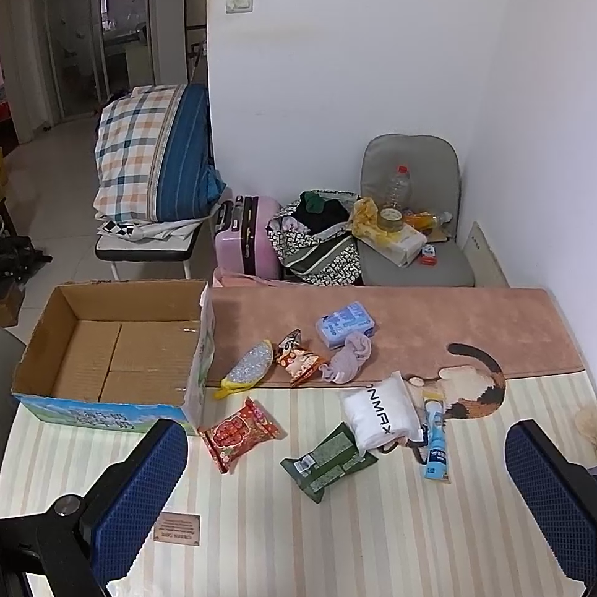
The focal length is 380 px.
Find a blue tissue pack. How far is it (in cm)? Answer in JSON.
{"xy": [346, 322], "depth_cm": 66.7}
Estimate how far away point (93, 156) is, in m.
2.786
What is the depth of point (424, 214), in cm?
136.4
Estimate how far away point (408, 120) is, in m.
1.229
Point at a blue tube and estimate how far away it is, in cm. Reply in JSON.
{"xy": [436, 438], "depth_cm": 54.7}
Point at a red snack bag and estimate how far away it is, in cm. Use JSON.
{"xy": [241, 433], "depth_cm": 53.3}
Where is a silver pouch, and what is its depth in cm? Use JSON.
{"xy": [247, 370], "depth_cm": 59.9}
